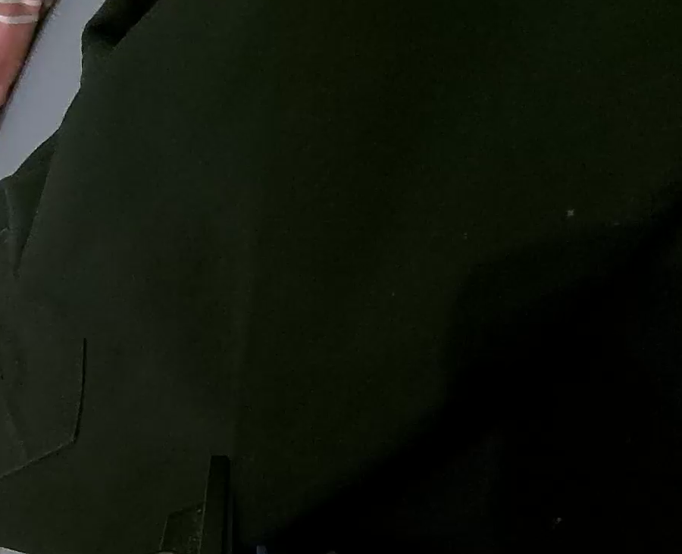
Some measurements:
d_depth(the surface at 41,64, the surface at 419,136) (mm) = 214
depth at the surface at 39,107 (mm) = 291
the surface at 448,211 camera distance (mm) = 86
